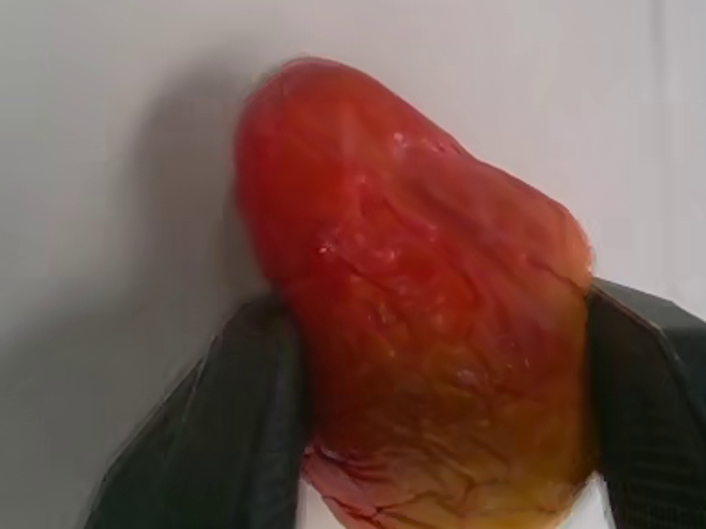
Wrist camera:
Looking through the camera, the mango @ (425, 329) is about 7.9cm away.
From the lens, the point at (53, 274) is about 8.1cm away.
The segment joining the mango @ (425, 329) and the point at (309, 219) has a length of 1.8cm.
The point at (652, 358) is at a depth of 7.3cm.
